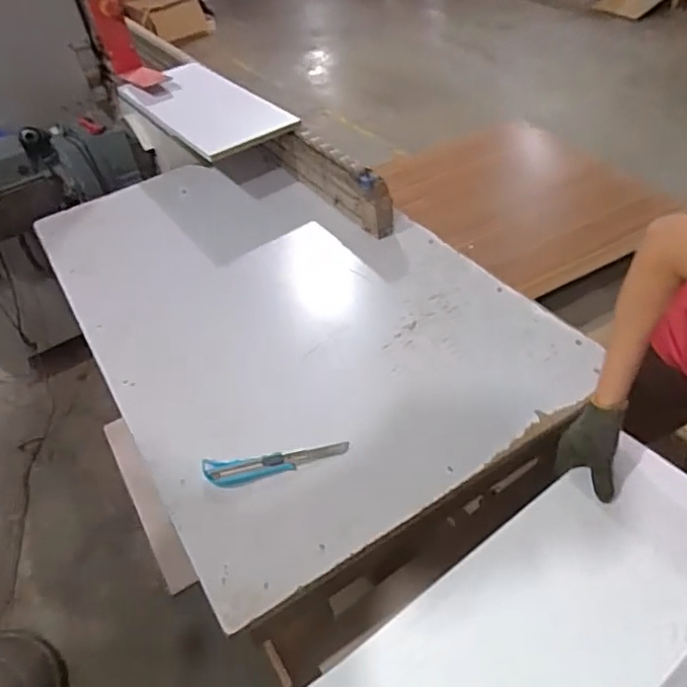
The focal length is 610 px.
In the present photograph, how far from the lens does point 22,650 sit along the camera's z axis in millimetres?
1532

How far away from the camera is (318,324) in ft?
3.585

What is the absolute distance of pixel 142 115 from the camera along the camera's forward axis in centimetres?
155.6

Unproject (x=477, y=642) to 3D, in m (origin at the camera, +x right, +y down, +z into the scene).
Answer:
(0.156, 0.348, 0.711)

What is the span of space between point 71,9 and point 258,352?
1111mm

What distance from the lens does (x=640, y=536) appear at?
0.787 meters

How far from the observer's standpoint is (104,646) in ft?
4.983

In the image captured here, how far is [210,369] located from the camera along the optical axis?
105.6 cm

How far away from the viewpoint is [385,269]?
1206mm

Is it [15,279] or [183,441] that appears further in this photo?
[15,279]

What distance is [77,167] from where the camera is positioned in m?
1.573

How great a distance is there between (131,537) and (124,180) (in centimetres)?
95.7

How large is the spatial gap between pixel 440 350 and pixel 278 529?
40.2cm

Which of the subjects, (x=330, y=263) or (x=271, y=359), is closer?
(x=271, y=359)

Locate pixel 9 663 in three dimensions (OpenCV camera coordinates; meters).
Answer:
(-0.827, 0.792, 1.515)

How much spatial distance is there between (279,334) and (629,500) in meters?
0.611

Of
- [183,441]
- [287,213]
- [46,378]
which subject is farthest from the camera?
[46,378]

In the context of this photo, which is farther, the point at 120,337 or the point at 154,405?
the point at 120,337

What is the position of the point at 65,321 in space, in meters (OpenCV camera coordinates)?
(-0.874, -0.068, 1.923)

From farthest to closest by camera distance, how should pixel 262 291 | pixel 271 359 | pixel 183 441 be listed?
1. pixel 262 291
2. pixel 271 359
3. pixel 183 441

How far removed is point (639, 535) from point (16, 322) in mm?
1837

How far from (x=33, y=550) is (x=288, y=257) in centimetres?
120.7

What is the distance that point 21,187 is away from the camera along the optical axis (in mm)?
1476
